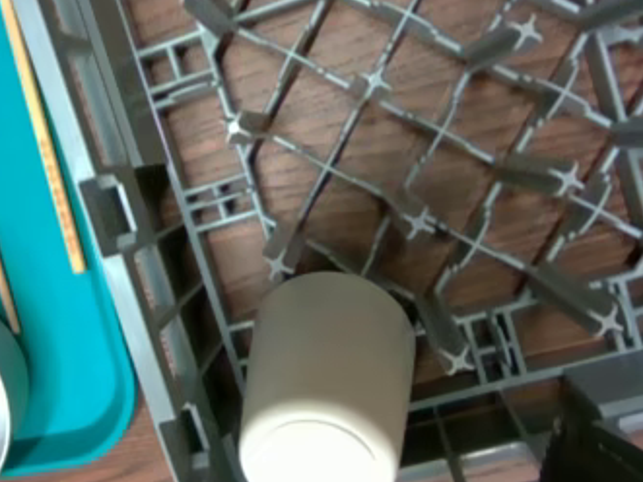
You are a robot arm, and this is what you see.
> Which one's closer to my fingers, the white cup or the grey dishwasher rack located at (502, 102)?
the white cup
